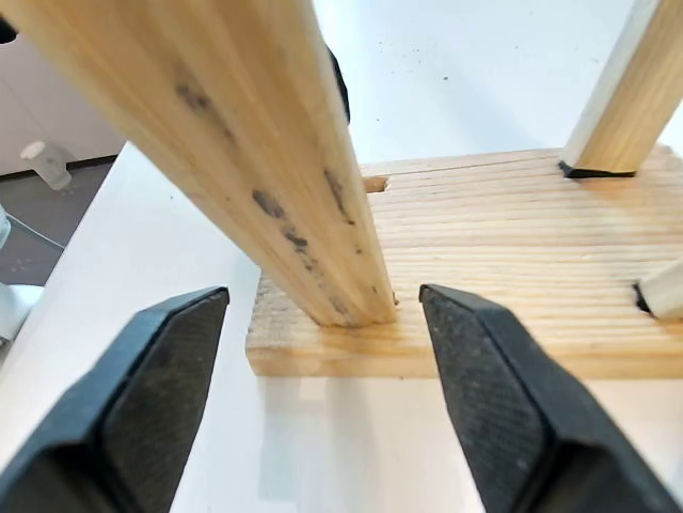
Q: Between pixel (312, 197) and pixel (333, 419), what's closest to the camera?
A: Comparing pixel (312, 197) and pixel (333, 419), the smaller distance from the camera belongs to pixel (312, 197).
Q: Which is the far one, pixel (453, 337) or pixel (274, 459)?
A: For pixel (453, 337) versus pixel (274, 459), the deeper object is pixel (274, 459).
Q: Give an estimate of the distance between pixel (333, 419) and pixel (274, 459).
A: The Euclidean distance from pixel (333, 419) to pixel (274, 459) measures 1.1 inches.
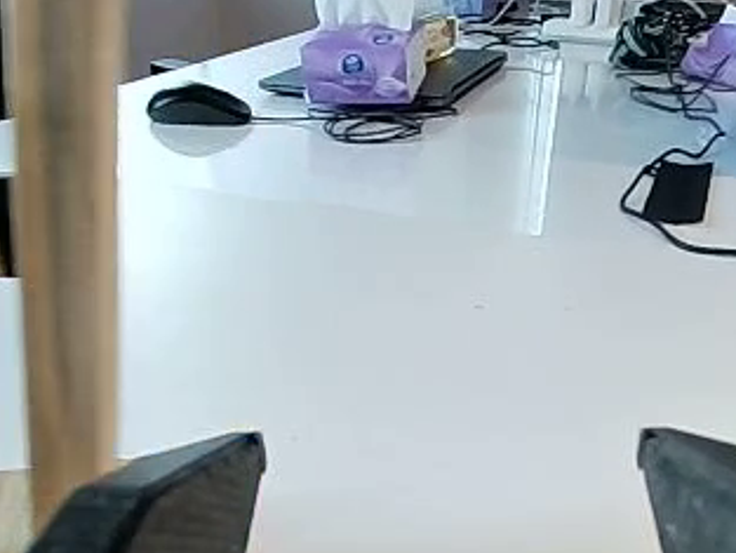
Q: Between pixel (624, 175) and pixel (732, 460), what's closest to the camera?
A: Comparing pixel (624, 175) and pixel (732, 460), the smaller distance from the camera belongs to pixel (732, 460).
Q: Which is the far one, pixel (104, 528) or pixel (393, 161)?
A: For pixel (104, 528) versus pixel (393, 161), the deeper object is pixel (393, 161).
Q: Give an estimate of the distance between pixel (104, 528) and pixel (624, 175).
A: The Euclidean distance from pixel (104, 528) to pixel (624, 175) measures 23.3 inches.
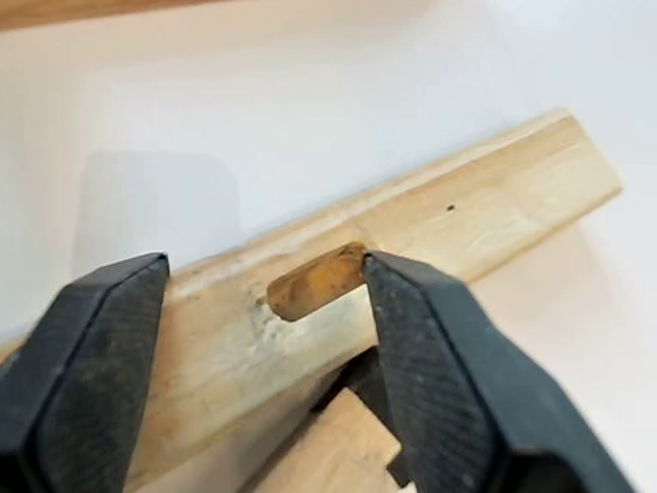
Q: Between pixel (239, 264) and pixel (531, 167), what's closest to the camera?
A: Comparing pixel (239, 264) and pixel (531, 167), the smaller distance from the camera belongs to pixel (239, 264).
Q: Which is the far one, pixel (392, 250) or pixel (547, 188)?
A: For pixel (392, 250) versus pixel (547, 188), the deeper object is pixel (547, 188).
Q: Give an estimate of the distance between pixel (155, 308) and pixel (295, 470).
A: The Euclidean distance from pixel (155, 308) to pixel (295, 470) measures 2.0 inches.
